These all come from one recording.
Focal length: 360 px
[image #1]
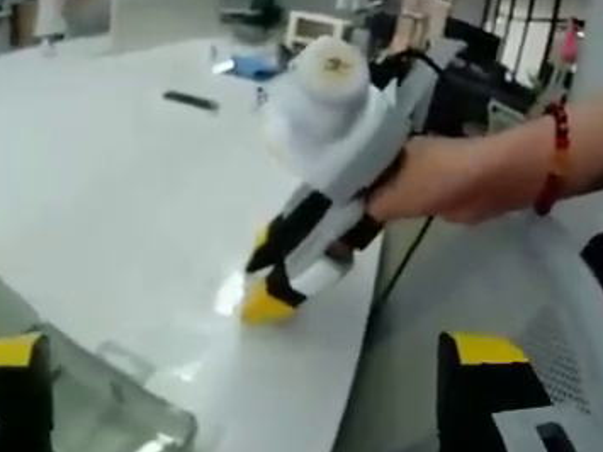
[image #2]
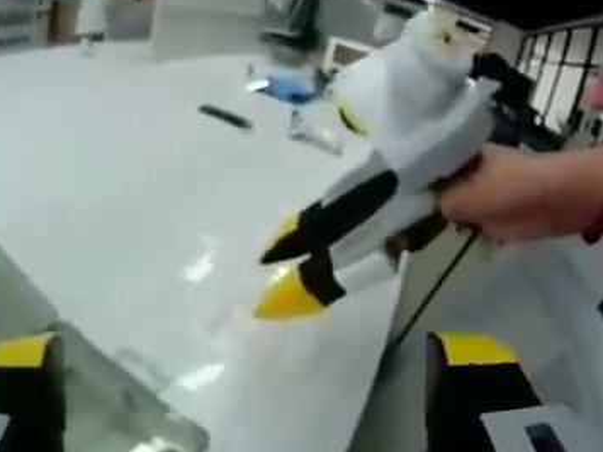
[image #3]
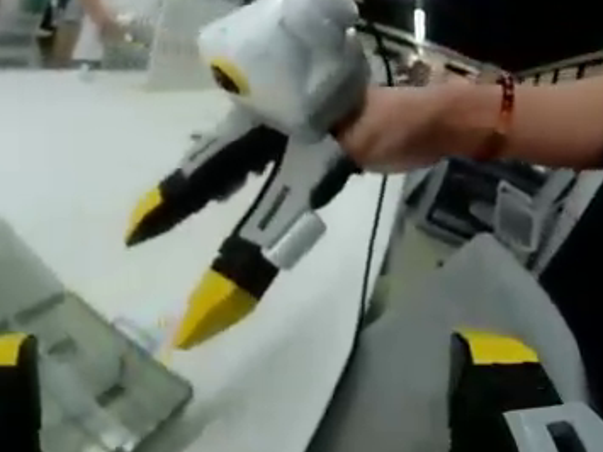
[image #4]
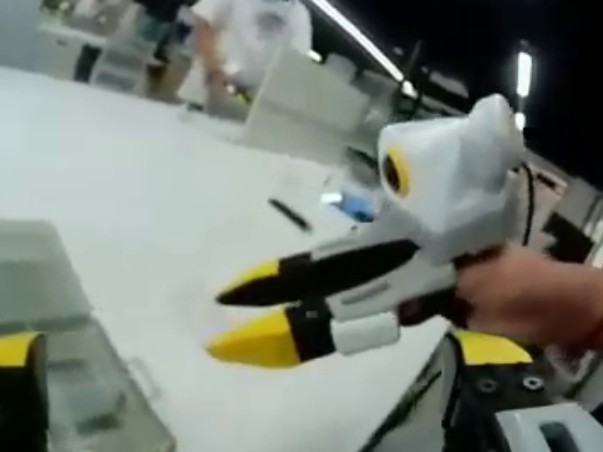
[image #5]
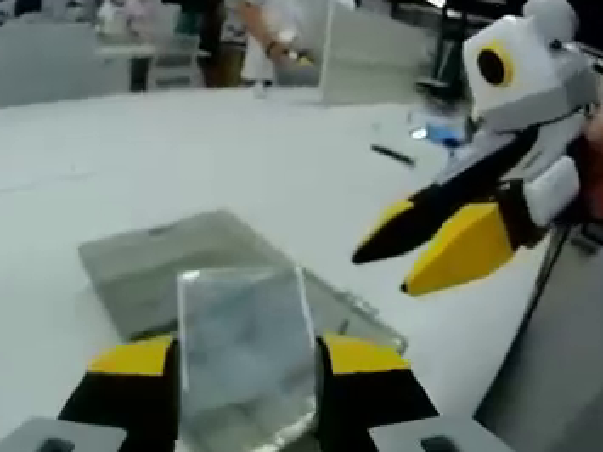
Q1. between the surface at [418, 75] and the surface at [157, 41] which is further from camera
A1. the surface at [157, 41]

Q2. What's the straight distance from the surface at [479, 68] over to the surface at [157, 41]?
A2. 321.5 cm

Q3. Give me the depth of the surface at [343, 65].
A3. 119.6 cm

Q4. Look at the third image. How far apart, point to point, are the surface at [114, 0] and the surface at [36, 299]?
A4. 137.9 cm

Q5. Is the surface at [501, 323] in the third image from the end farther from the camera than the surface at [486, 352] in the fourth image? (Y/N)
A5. Y

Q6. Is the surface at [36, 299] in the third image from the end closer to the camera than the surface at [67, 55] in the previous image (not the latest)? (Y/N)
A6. Y

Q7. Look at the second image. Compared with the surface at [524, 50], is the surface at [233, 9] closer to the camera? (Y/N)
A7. Y

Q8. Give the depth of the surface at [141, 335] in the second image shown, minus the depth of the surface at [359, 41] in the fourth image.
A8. -430.2 cm

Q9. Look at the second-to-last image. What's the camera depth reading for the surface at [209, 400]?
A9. 27.1 cm

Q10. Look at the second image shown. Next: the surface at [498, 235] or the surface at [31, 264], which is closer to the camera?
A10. the surface at [498, 235]

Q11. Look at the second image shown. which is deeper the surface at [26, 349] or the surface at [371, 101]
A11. the surface at [371, 101]

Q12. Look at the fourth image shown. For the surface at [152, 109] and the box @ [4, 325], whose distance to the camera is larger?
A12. the surface at [152, 109]

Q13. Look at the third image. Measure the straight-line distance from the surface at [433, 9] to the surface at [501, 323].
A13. 533.0 cm

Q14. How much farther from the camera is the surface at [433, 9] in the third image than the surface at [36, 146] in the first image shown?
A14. 380.8 cm

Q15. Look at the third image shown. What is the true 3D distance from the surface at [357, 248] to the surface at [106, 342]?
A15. 40.2 cm

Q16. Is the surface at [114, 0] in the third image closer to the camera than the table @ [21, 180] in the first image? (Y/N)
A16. N

